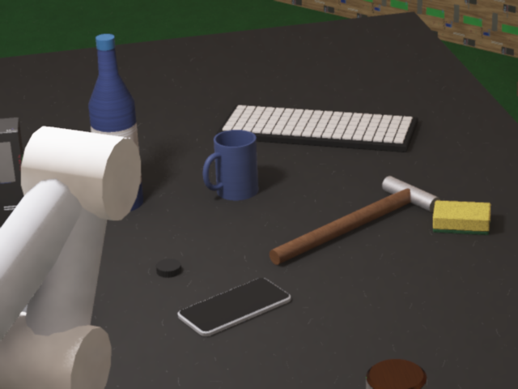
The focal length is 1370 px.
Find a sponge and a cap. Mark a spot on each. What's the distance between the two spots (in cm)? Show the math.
Sponge: at (461, 217), depth ≈ 219.5 cm
Cap: at (168, 268), depth ≈ 212.4 cm
Gap across the image ≈ 47.0 cm
Depth gap = 219.5 - 212.4 = 7.1 cm
Total distance = √(gap across the image² + depth gap²) = √(47.0² + 7.1²) = 47.5 cm
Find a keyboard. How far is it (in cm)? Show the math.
Location: (323, 127)
Edges: (224, 122), (413, 134)
Size in the image = √((413 - 224)² + (134 - 122)²) = 189 px
Physical size ≈ 35.8 cm
Distance from the camera = focal length · physical size / size in the image = 1370 · 35.8 / 189 = 259.5 cm
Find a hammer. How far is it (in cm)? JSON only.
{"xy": [357, 219], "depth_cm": 222.3}
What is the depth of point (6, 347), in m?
1.652
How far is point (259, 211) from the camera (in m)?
2.303
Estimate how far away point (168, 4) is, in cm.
545.5
